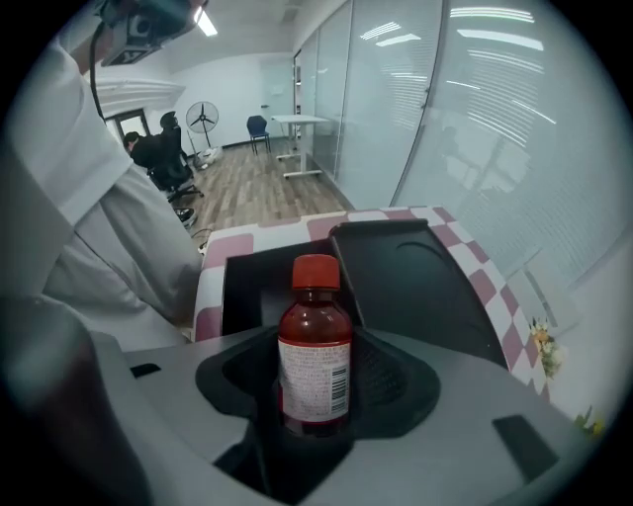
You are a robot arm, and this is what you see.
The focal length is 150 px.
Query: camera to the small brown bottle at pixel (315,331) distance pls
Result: The depth is 7.5 cm.
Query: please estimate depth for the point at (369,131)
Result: 100.9 cm.
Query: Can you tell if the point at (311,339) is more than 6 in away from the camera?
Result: no
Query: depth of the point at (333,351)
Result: 7.2 cm from the camera.
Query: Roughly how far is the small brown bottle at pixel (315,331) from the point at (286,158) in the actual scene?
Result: Just about 274.2 cm.
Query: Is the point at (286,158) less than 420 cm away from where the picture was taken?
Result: yes
